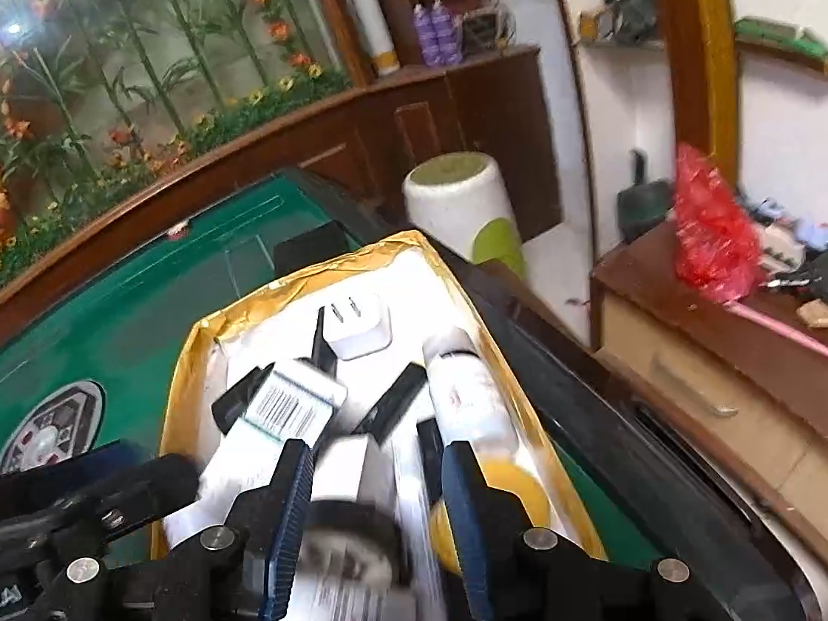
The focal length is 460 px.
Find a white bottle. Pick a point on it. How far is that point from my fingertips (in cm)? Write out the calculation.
Where the fingertips would meet: at (377, 470), depth ≈ 12.9 cm
White bottle: at (468, 404), depth ≈ 20.6 cm
Forward = object depth − fingertip depth = 20.6 − 12.9 = 7.7 cm
Right of the fingertips ≈ 4.2 cm
Down from the fingertips ≈ -0.9 cm
Distance = √(forward² + right² + down²) = √(7.7² + 4.2² + (-0.9)²) = 8.8 cm
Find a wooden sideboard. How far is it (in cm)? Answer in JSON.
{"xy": [739, 400], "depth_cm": 65.2}
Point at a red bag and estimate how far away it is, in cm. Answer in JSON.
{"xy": [718, 253], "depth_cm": 71.2}
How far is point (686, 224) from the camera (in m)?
0.740
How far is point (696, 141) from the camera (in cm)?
80.5
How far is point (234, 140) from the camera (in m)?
1.271
